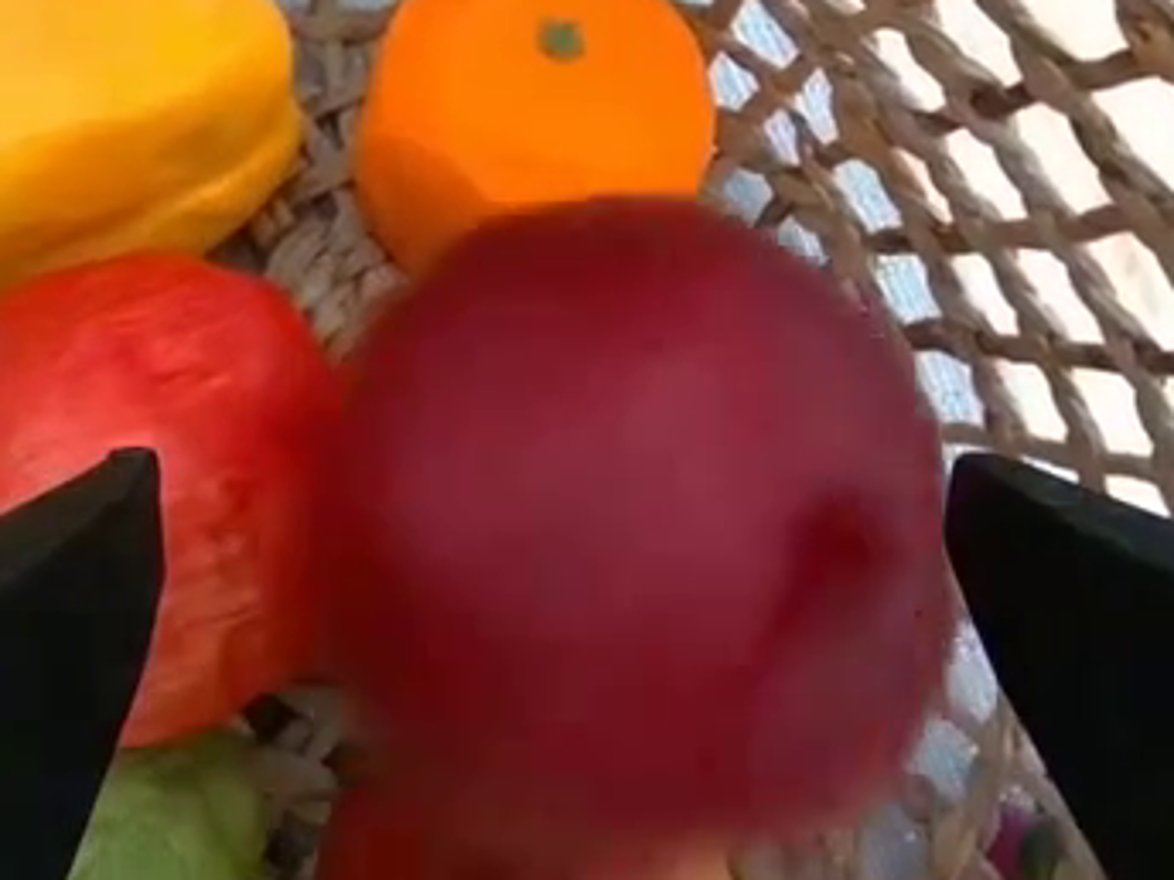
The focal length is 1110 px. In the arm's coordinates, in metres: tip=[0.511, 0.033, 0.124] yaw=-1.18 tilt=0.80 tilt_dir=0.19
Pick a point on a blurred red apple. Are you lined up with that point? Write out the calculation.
Blurred red apple: pixel (636, 520)
Going straight down, the gripper lands at: (576, 492)
Gap right in the image ≈ 0.005 m
Gap up in the image ≈ -0.003 m
Image right, in the arm's axes = (cos(yaw), sin(yaw)) = (cos(-1.18), sin(-1.18)) = (0.381, -0.925)
Image up, in the arm's axes = (-sin(yaw), cos(yaw)) = (0.925, 0.381)
Move = gap right × image right + gap up × image up = 0.005 × (0.381, -0.925) + (-0.003) × (0.925, 0.381) = (-0.001, -0.006) m
Goal = tip + move = (0.511, 0.033) + (-0.001, -0.006) = (0.510, 0.027) m
Distance to move = √((-0.001)² + (-0.006)²) = 0.006 m
Lined up (within 0.02 m)? 0.006 < 0.02, so yes
